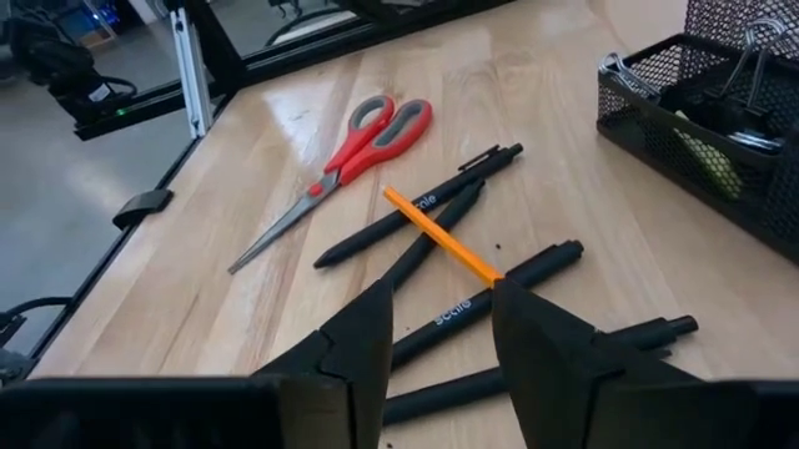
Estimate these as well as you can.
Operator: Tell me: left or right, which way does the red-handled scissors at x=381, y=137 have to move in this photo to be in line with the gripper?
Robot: right
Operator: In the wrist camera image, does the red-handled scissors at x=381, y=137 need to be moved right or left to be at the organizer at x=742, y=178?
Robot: right
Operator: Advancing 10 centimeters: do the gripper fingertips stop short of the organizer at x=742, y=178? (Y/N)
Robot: N
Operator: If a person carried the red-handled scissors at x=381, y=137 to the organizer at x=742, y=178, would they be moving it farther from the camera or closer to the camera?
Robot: closer
